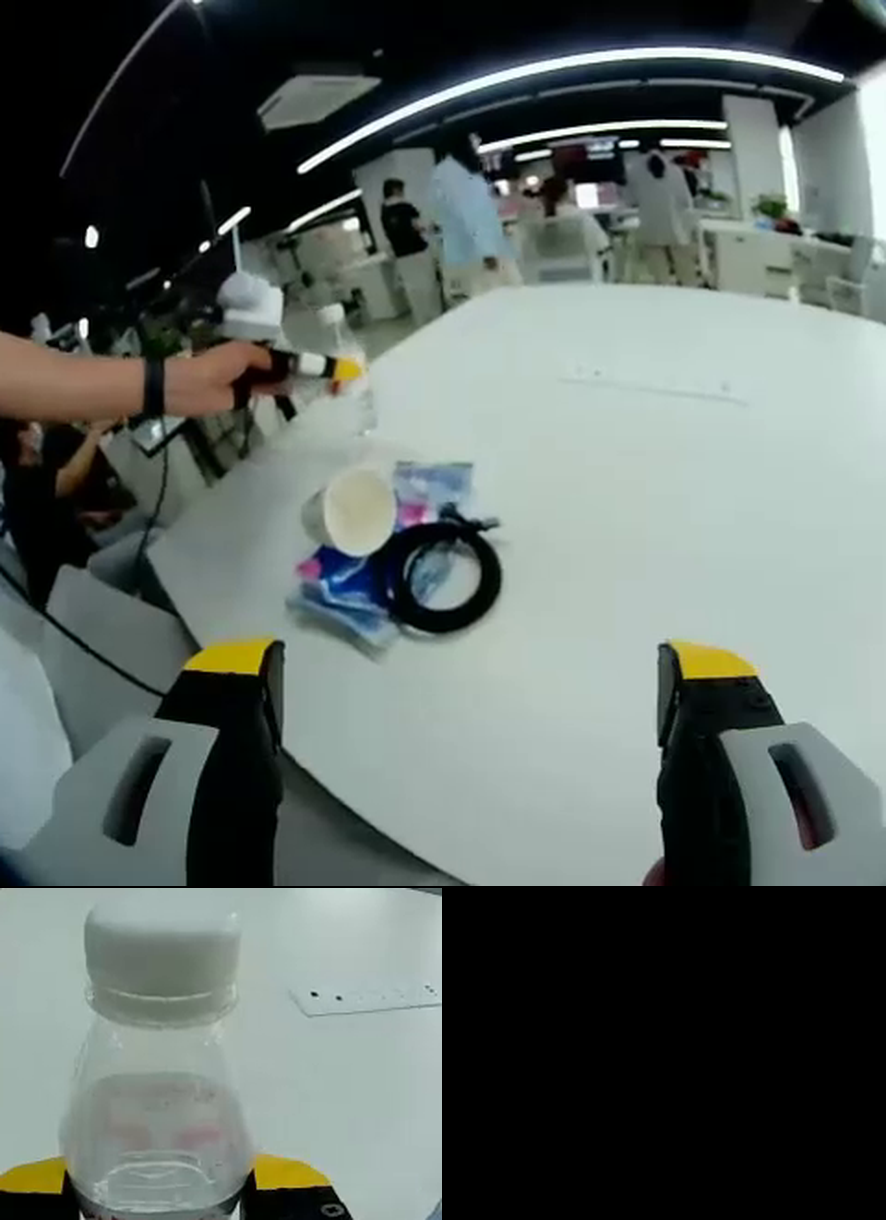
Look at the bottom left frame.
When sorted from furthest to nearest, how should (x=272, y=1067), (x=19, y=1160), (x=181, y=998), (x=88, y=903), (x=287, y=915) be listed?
(x=287, y=915)
(x=88, y=903)
(x=272, y=1067)
(x=19, y=1160)
(x=181, y=998)

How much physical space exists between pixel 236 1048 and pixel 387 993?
0.258 m

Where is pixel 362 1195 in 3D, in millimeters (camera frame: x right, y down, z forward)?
(108, 108, 238)

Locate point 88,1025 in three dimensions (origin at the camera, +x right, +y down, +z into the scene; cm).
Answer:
(-12.7, -2.6, 32.5)

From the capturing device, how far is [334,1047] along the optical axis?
1.168ft

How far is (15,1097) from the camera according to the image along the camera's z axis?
250mm

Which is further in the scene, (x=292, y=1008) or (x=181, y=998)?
(x=292, y=1008)

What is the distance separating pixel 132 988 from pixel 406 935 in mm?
743

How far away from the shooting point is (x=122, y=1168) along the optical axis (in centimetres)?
8.0

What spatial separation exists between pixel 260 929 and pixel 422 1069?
33.2 centimetres

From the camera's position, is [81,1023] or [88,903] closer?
[81,1023]

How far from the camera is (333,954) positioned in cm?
51.2

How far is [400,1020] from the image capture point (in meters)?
0.410

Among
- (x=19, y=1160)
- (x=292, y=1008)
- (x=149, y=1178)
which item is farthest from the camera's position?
(x=292, y=1008)

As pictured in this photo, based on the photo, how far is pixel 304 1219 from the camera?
0.079 m

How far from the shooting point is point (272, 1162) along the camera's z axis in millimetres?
104

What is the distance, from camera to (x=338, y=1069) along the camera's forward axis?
332 mm

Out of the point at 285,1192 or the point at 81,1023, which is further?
the point at 81,1023

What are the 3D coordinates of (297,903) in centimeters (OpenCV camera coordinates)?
(16.4, -29.4, 66.4)

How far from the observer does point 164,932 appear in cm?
5.3

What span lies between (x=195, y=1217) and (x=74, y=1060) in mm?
239

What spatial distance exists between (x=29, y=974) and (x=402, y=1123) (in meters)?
0.429

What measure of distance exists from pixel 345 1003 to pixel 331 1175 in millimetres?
234
